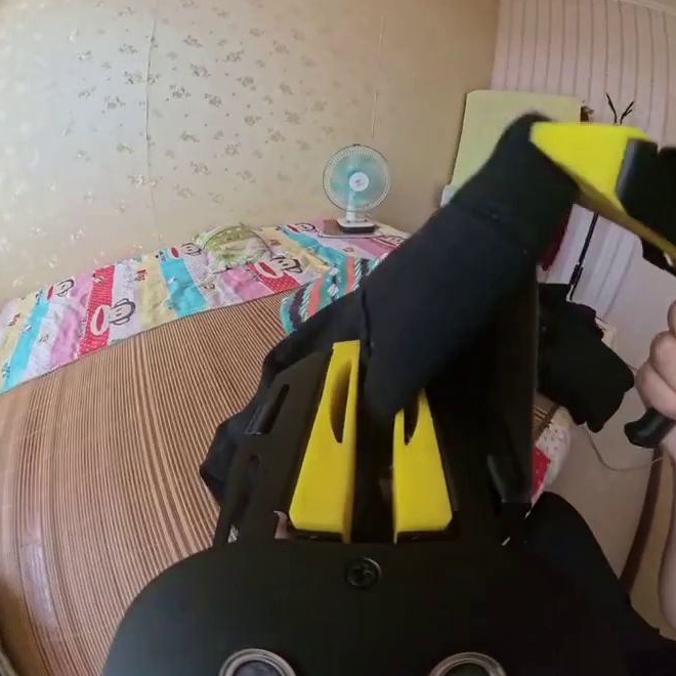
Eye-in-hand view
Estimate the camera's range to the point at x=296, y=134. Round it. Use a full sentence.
The camera is separated from the point at x=296, y=134 by 1.6 meters.
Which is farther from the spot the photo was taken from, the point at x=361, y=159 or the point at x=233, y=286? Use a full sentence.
Checking the point at x=361, y=159 against the point at x=233, y=286, the farther from the camera turns out to be the point at x=361, y=159.
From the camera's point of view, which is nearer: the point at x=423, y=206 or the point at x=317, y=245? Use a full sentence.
Of the point at x=423, y=206 and the point at x=317, y=245, nearest the camera position is the point at x=317, y=245.
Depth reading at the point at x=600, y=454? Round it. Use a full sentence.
In this image, the depth of the point at x=600, y=454 is roughly 1.4 meters.
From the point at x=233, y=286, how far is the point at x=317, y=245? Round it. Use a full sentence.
From the point at x=233, y=286 to the point at x=317, y=245 it is 0.6 meters.
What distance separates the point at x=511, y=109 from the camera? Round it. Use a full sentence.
From the lens, the point at x=511, y=109 is about 1.8 meters away.
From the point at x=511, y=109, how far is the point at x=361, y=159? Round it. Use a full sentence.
The 3D distance between the point at x=511, y=109 and the point at x=361, y=159 comes to 1.6 meters.
